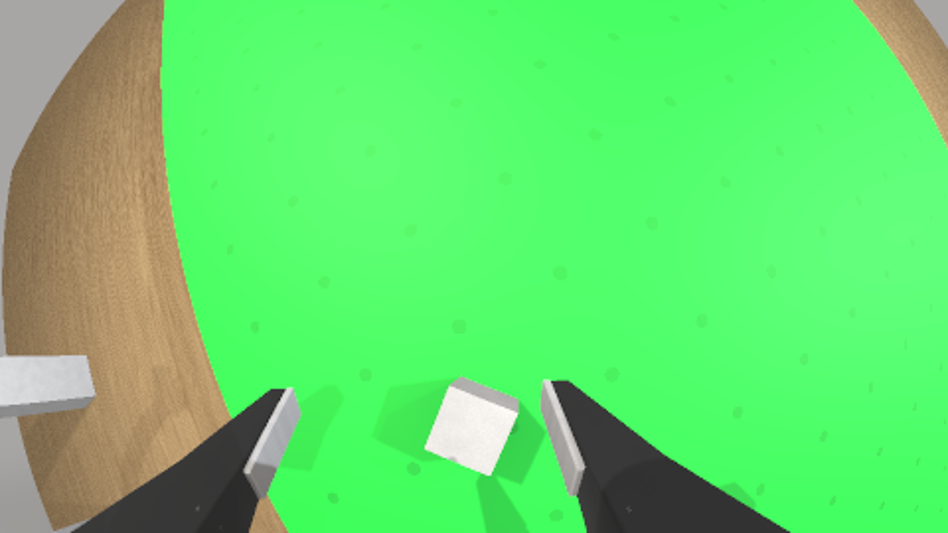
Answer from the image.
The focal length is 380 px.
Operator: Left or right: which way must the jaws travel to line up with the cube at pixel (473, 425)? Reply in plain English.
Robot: To center on the cube at pixel (473, 425), the arm must translate right.
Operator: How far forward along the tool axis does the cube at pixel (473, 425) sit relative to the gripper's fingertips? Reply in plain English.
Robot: The approach-axis offset between the TCP and the cube at pixel (473, 425) is 4.3cm.
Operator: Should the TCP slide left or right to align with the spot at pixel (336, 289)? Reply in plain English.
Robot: Relative to the end effector, the spot at pixel (336, 289) falls on the left.
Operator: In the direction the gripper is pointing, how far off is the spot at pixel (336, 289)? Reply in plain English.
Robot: The gripper's remaining advance to be level with the spot at pixel (336, 289) is 11.6cm.
